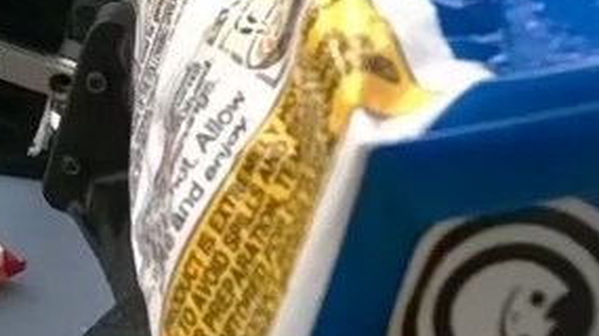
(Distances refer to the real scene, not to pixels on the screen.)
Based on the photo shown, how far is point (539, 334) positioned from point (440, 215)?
1.3 cm

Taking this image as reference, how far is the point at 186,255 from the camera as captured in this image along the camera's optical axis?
6.5 cm

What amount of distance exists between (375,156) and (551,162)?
1.2 centimetres

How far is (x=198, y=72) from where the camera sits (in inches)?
2.78

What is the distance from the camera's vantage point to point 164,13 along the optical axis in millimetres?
85

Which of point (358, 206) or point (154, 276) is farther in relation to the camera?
point (154, 276)

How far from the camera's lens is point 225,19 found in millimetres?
69

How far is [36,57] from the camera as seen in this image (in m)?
0.166

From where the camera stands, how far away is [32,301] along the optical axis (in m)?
0.377

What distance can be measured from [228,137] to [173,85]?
0.016m

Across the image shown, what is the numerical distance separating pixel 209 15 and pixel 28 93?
123 millimetres

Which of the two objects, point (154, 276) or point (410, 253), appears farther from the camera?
point (154, 276)

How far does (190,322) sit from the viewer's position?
0.062m

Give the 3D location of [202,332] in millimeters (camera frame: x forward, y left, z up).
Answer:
(61, 9, -15)

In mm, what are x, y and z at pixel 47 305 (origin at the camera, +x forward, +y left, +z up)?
(377, 146, -80)

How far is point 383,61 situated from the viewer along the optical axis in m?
0.052

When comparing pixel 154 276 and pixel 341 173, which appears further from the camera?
pixel 154 276

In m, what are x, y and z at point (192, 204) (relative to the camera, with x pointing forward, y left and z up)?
(0.065, 0.010, -0.004)

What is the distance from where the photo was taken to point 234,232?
0.059 m

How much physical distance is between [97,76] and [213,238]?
0.109 metres
